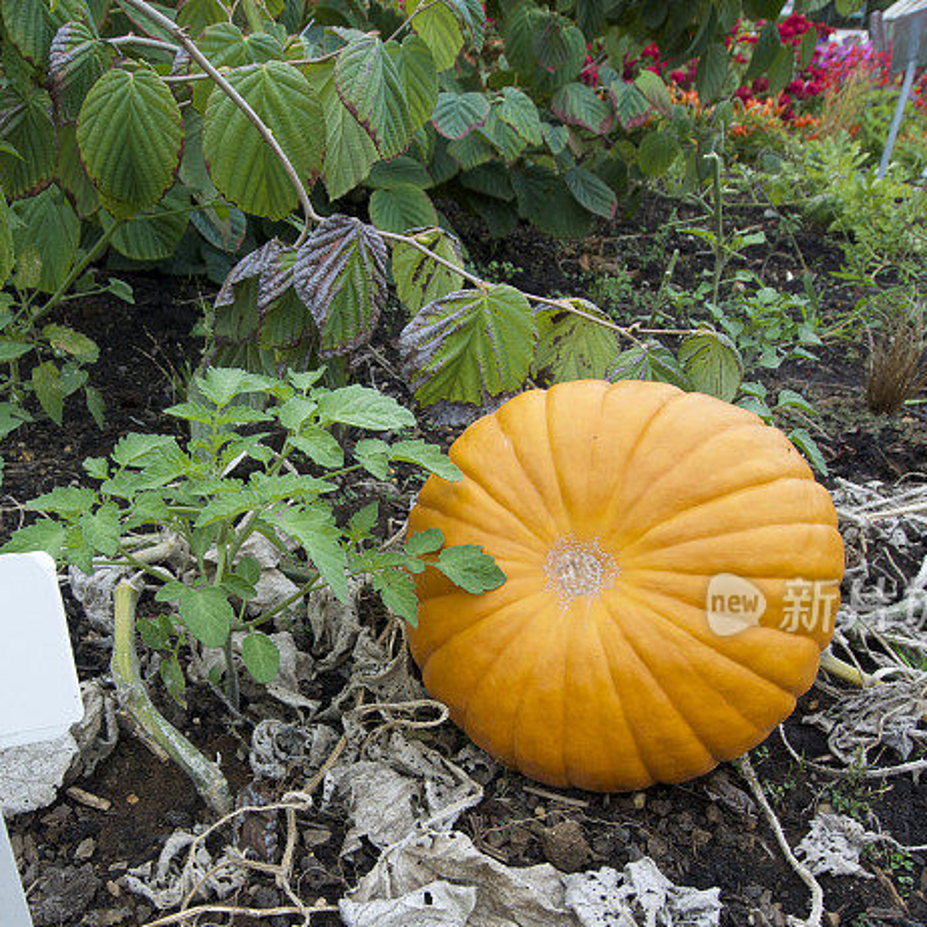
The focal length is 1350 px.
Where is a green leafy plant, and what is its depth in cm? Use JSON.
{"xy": [250, 513], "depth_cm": 65.4}
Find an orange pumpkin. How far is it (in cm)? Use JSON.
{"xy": [626, 584], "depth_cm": 69.8}
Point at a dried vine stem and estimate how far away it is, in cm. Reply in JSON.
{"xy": [179, 917], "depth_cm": 63.2}
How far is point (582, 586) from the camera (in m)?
0.703
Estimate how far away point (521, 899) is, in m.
0.652
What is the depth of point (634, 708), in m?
0.684
